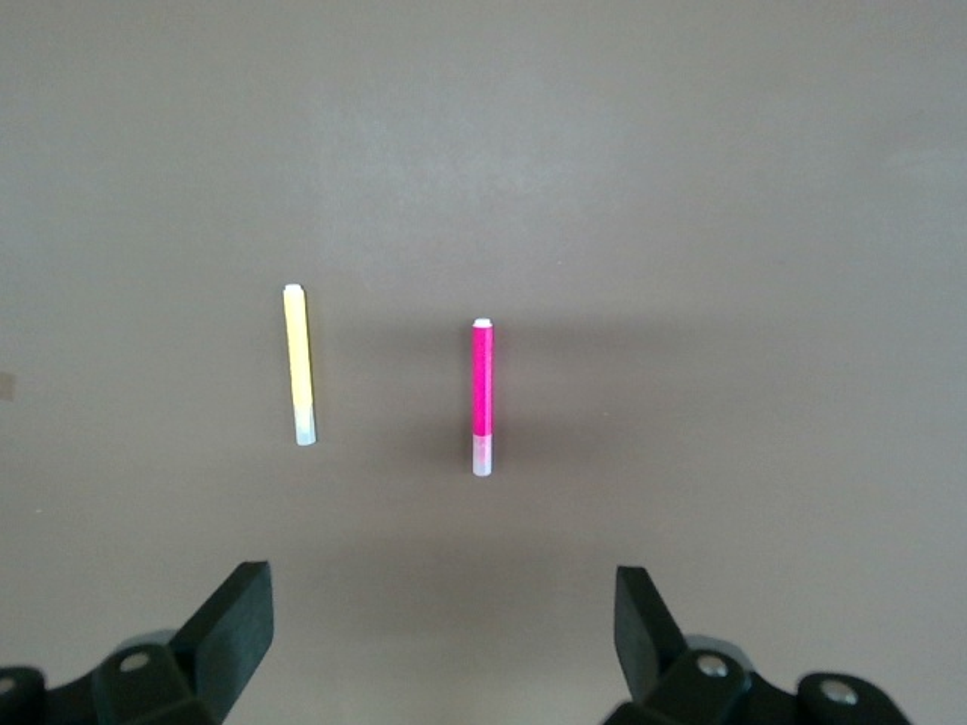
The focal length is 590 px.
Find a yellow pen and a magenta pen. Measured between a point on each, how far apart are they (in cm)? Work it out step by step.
Yellow pen: at (298, 366), depth: about 47.8 cm
Magenta pen: at (484, 397), depth: about 48.1 cm
Offset across the image: about 15.4 cm
Depth offset = 48.1 - 47.8 = 0.3 cm
Distance = sqrt(offset across the image^2 + depth offset^2) = sqrt(15.4^2 + 0.3^2) = 15.4 cm
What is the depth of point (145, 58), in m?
0.435
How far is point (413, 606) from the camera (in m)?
0.528
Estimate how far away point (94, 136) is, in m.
0.445
